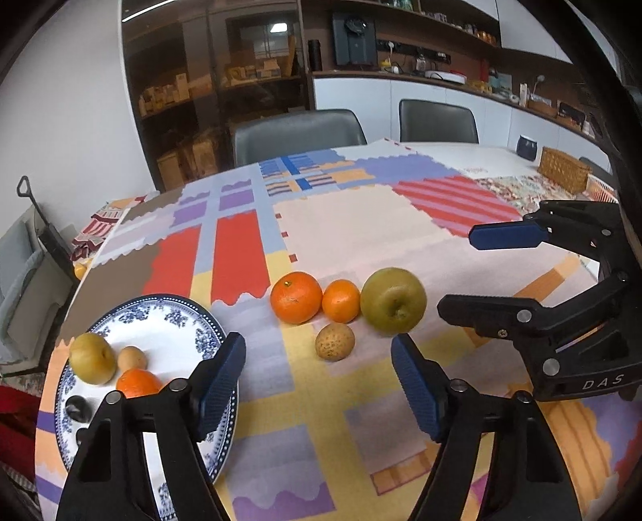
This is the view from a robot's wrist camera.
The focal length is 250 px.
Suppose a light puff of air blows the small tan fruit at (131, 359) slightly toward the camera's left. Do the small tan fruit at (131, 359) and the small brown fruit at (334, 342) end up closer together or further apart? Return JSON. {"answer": "further apart"}
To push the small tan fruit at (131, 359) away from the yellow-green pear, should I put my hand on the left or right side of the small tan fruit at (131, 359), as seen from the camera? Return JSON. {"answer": "right"}
